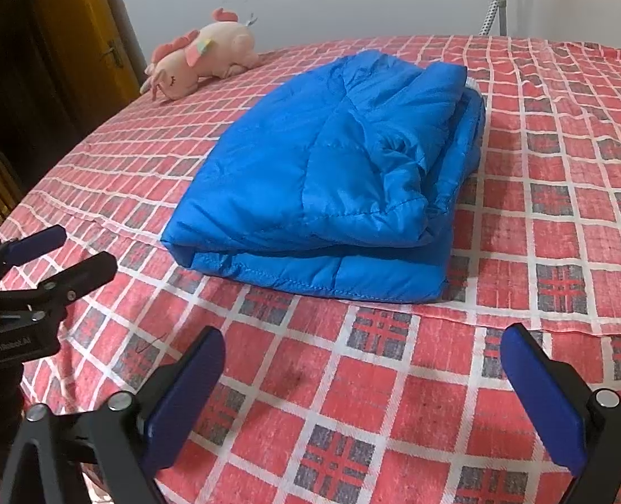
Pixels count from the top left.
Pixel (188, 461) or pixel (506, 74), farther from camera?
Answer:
pixel (506, 74)
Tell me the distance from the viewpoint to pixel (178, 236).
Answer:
25.8 cm
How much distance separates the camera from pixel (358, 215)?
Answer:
18.4 cm
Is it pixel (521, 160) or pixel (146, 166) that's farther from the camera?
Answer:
pixel (146, 166)
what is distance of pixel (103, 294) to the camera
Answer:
33.3 cm
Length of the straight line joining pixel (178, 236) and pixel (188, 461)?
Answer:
16.7 cm
